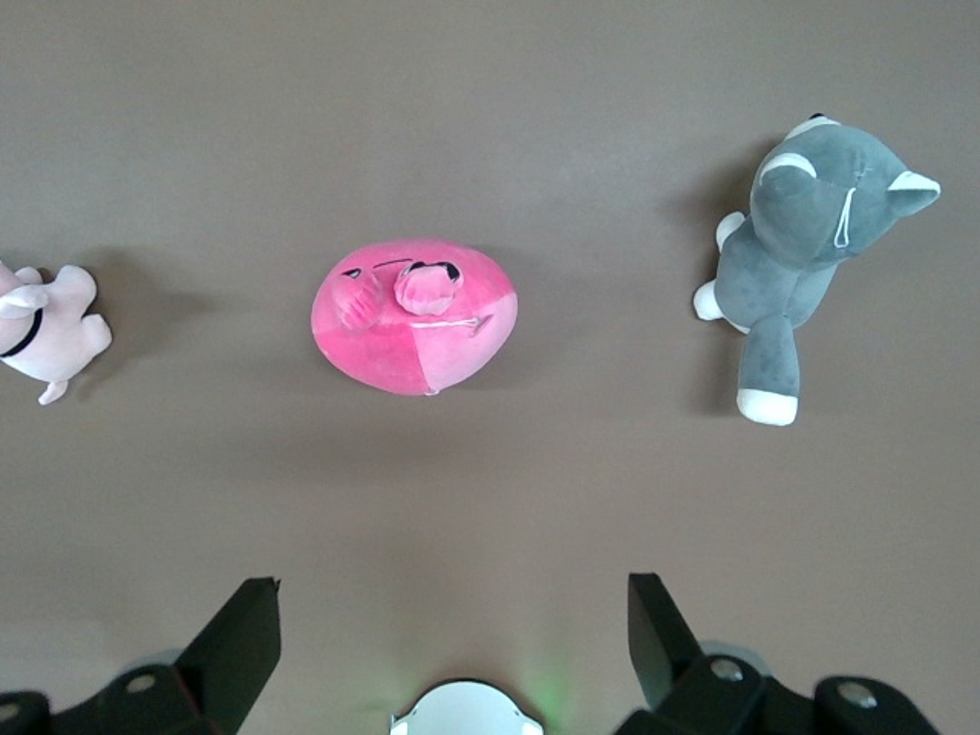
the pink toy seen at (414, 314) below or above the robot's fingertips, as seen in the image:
above
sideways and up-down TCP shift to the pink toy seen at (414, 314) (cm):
left: 5.0 / up: 6.7
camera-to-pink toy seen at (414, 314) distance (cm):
48.1
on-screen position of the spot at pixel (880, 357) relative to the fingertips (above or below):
above
